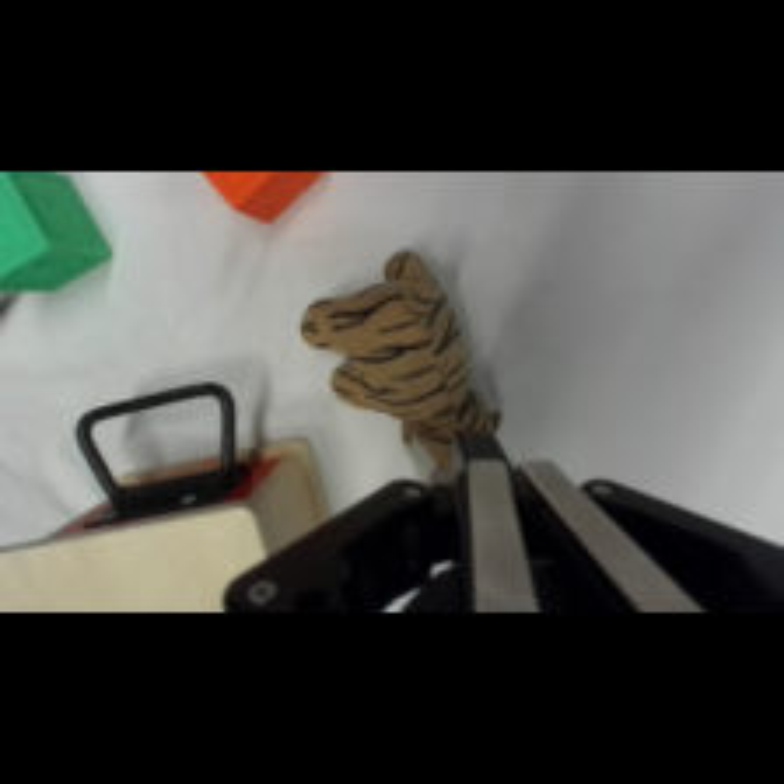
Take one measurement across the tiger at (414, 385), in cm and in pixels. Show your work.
True size ~ 9.2 cm
Opposite edges: (359, 292), (449, 442)
Size in the image = sqrt((449 - 359)**2 + (442 - 292)**2) = 175 px
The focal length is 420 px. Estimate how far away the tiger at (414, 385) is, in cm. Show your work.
Depth = focal length * true size / size in the image = 420 * 9.2 / 175 = 22.1 cm
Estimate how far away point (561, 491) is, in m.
0.104
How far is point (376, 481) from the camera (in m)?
0.299
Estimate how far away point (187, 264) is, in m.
0.278
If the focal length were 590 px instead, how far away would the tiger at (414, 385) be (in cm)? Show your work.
Depth = focal length * true size / size in the image = 590 * 9.2 / 175 = 31.0 cm
